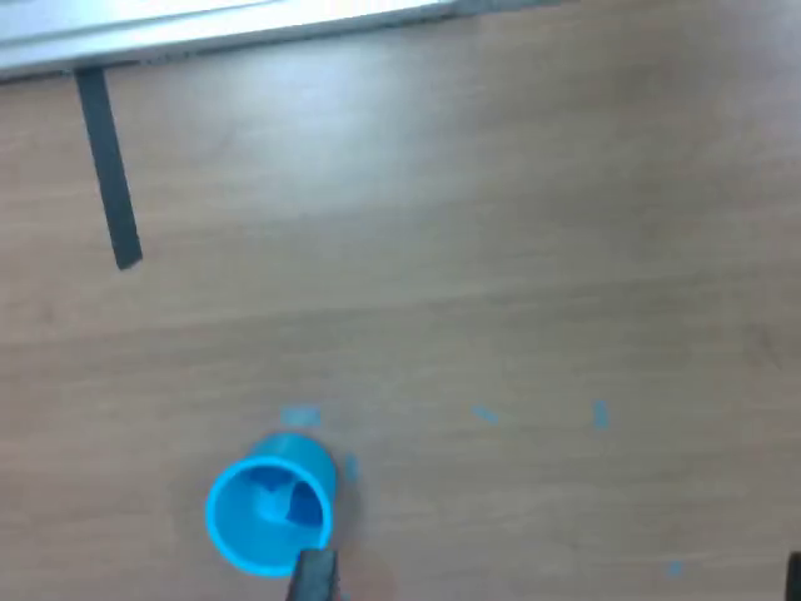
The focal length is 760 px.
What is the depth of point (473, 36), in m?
0.58
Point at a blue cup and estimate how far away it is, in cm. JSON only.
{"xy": [270, 503], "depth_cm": 66.8}
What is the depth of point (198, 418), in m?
0.66
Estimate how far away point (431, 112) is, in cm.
59.2
